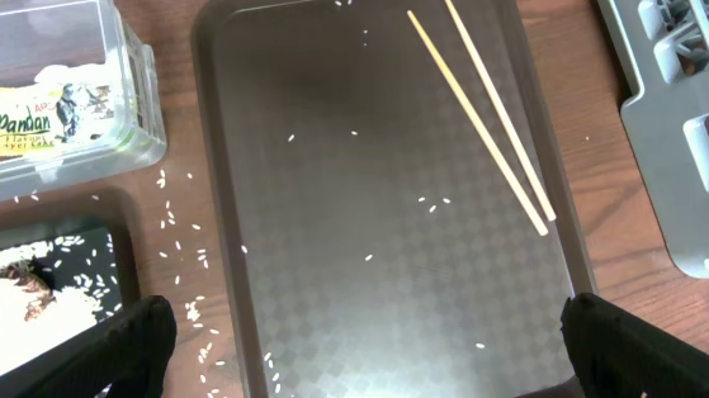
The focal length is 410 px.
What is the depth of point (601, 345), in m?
0.082
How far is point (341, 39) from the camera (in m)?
0.382
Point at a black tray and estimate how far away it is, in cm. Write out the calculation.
Location: (422, 320)
Opposite edges: (218, 217), (561, 164)
Span in the image = √((561 - 218)² + (217 - 164)²) = 347 px
Real span ≈ 30.8 cm
Depth = focal length × real span / span in the image = 410 × 30.8 / 347 = 36.4 cm
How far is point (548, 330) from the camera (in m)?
0.354
